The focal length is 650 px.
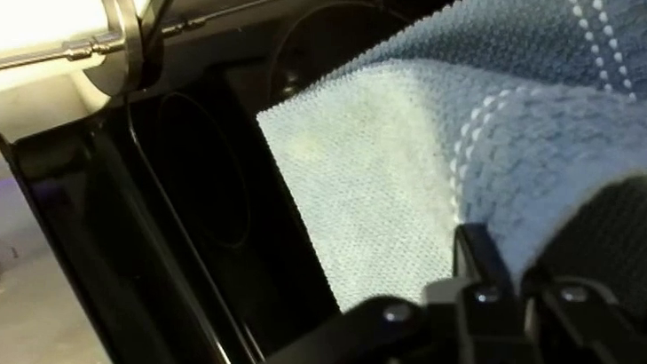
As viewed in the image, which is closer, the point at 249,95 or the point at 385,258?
the point at 385,258

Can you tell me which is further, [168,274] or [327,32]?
[168,274]

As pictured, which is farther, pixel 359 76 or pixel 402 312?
pixel 359 76

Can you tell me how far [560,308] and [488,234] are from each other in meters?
0.037

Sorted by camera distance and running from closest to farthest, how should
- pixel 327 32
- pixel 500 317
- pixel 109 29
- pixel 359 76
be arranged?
pixel 500 317, pixel 359 76, pixel 327 32, pixel 109 29

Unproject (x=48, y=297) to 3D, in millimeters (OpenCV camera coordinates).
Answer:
(-249, 106, 612)

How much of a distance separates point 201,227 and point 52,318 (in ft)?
0.520

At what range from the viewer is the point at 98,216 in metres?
0.708

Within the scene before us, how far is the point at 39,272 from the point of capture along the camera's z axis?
0.616m

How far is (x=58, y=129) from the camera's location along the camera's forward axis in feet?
2.409

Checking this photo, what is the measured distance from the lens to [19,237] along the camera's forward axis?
620 millimetres

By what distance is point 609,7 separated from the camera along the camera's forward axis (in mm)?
236

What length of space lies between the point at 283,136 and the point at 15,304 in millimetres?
332

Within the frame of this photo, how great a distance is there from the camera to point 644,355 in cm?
9.7

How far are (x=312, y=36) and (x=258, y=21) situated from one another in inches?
2.32

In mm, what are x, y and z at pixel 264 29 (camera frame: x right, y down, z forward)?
(-38, -102, 448)

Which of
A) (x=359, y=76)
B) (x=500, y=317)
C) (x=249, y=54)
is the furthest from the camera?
(x=249, y=54)

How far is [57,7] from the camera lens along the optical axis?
1.894 ft

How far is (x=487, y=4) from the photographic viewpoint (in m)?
0.275

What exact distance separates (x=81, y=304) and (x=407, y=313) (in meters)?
0.556

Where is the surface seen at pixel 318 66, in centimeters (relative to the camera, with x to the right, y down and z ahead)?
(-0.3, -7.3, 41.7)

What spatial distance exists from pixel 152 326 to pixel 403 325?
0.611 meters

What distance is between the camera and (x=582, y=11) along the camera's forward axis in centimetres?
24.3
